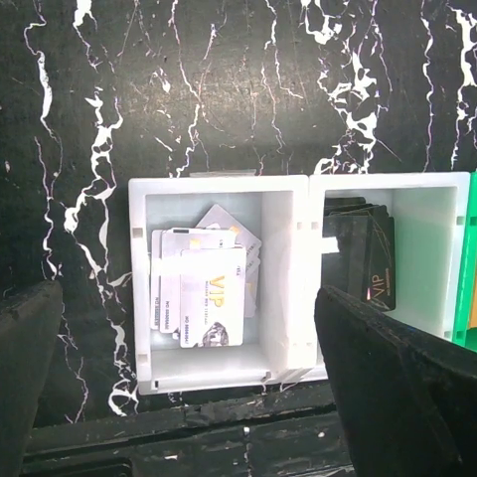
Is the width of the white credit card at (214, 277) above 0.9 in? yes
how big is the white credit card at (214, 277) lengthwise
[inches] roughly 3.3 in
